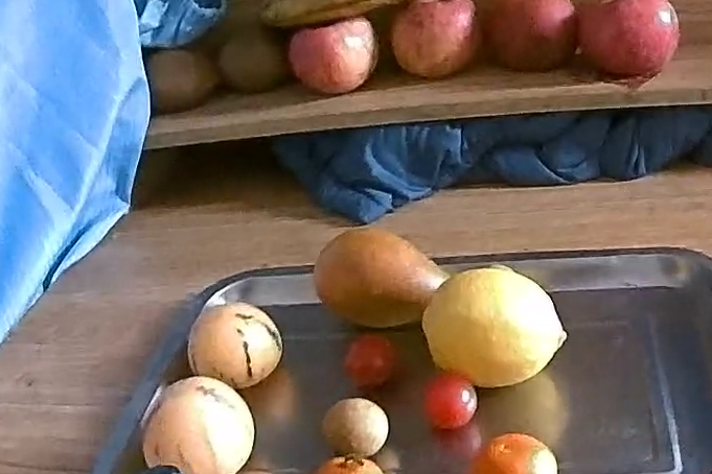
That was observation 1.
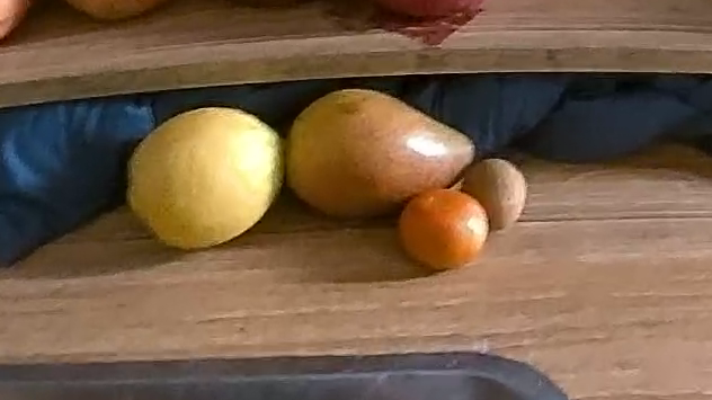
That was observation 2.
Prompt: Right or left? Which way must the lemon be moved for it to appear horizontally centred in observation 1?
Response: left

